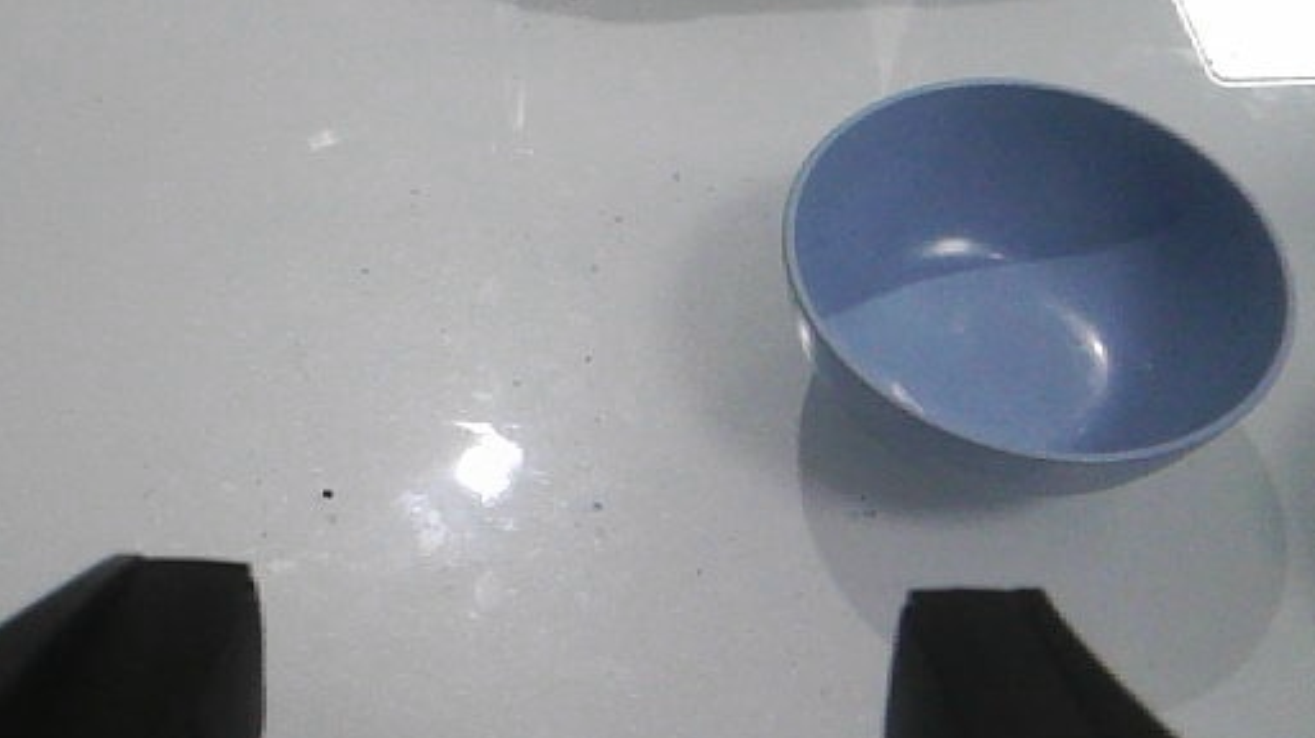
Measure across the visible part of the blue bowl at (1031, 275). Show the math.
Actual size ≈ 13.1 cm
Edge pixels: (784, 214), (1289, 330)
Apparent size = √((1289 - 784)² + (330 - 214)²) = 518 px
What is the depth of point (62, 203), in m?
0.426
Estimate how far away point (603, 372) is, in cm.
38.6
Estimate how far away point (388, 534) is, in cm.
35.5
